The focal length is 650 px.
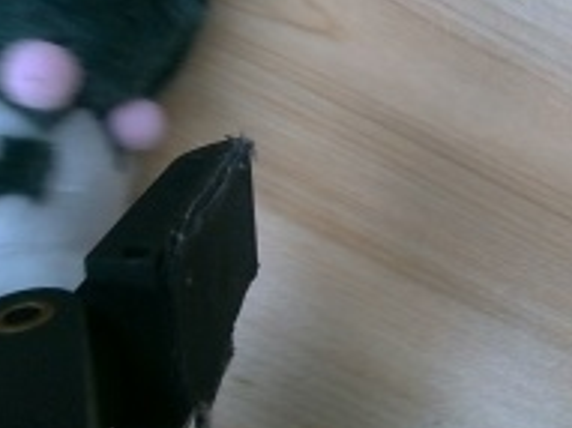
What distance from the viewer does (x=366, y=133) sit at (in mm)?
142

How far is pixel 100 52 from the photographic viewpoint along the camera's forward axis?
0.110 metres

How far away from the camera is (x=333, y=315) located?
5.83 inches

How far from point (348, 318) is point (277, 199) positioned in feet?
0.103

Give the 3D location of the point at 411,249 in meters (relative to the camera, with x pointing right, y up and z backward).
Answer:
(0.028, -0.008, -0.144)

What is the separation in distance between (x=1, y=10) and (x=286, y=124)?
0.060 metres

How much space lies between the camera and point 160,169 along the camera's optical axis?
148mm

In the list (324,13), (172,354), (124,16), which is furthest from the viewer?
(324,13)

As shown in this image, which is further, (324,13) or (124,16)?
(324,13)

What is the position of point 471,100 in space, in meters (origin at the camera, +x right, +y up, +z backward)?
(0.041, 0.025, -0.138)

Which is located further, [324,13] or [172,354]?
[324,13]

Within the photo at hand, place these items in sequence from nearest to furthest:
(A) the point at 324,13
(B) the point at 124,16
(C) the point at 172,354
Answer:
(C) the point at 172,354 → (B) the point at 124,16 → (A) the point at 324,13

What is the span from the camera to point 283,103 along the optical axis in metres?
0.143

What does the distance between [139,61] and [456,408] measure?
3.96 inches

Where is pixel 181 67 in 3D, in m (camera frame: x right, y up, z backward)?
(-0.020, 0.029, -0.131)

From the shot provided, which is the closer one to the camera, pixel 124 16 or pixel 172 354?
pixel 172 354

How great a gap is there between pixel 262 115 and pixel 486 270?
61 millimetres

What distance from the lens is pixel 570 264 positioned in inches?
5.53

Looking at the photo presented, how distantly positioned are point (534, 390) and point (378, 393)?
0.036 meters

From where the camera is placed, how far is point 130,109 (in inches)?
4.79

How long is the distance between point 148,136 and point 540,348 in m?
0.096

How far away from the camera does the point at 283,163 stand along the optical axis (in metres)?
0.145

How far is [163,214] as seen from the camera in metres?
0.079
